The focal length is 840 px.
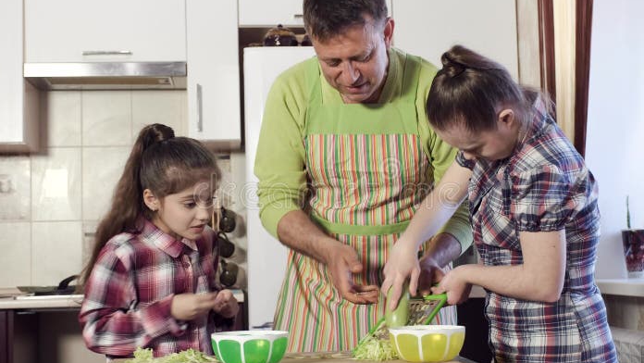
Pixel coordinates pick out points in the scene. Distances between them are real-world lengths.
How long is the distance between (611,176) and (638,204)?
13 centimetres

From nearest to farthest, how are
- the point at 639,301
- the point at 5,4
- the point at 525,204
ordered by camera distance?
the point at 525,204, the point at 639,301, the point at 5,4

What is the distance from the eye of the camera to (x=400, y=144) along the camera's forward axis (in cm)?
166

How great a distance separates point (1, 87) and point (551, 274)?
2.57 m

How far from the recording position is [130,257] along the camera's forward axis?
1.68m

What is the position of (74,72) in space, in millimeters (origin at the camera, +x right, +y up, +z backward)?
(-936, 411, -3191)

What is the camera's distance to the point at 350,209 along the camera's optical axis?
5.45 ft

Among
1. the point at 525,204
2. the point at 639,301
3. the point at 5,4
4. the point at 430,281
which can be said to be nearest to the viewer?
the point at 525,204

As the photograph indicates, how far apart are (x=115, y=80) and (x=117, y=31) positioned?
24 centimetres

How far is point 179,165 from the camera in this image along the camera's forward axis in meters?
1.81

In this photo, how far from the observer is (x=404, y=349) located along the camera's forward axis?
1144mm

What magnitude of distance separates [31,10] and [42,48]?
0.49 ft

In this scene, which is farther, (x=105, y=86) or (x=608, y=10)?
(x=105, y=86)

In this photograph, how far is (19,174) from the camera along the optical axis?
3503 mm

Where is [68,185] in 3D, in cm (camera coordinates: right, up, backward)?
(-106, -2, -352)

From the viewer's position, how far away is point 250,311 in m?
2.99

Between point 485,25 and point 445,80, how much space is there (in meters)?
2.18

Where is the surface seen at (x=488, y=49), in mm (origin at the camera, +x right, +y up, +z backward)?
(661, 525, -3336)

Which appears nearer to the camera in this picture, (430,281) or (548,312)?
(548,312)

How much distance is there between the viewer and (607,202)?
2.86 metres

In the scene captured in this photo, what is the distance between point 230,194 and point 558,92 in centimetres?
142

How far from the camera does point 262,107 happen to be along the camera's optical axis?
9.97 feet

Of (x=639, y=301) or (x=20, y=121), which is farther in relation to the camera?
(x=20, y=121)
